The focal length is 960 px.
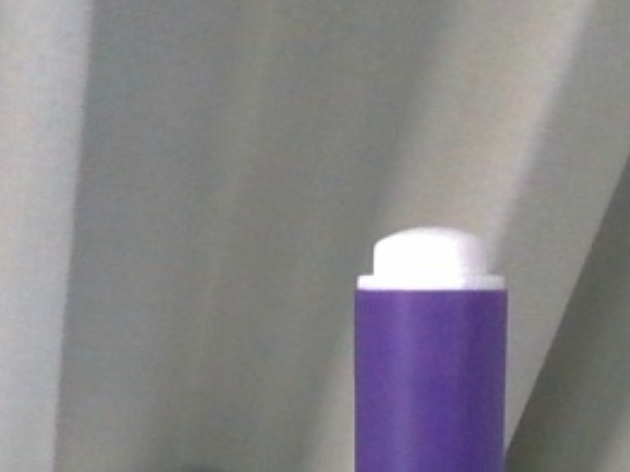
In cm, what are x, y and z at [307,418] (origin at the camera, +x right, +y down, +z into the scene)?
(-0.3, 8.6, 44.4)

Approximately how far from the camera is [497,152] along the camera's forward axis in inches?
14.13

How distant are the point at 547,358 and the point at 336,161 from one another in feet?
0.431

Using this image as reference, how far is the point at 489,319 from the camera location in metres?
0.088

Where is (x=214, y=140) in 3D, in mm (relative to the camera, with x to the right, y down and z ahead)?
(-38, -36, 369)

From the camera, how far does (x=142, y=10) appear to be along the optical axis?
32.2cm

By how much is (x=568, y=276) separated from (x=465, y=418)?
0.324m

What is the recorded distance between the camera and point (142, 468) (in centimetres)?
42.8

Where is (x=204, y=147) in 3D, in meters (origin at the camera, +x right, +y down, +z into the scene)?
(-0.041, -0.033, 0.366)

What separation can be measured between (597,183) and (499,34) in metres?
0.072

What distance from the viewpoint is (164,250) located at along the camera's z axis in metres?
0.375

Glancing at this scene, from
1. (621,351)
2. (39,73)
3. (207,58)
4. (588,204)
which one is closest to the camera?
(39,73)

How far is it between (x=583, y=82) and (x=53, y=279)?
0.205m

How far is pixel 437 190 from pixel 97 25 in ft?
0.470

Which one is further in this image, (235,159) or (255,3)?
(235,159)

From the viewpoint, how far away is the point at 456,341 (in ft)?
0.282

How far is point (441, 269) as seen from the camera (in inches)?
3.47

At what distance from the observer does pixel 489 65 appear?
1.166ft

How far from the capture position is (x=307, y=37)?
1.219 ft

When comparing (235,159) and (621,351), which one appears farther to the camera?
(621,351)

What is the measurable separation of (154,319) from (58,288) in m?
0.045

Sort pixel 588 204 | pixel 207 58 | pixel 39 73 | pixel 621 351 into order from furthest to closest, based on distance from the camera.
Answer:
pixel 621 351, pixel 588 204, pixel 207 58, pixel 39 73

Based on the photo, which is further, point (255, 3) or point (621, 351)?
point (621, 351)
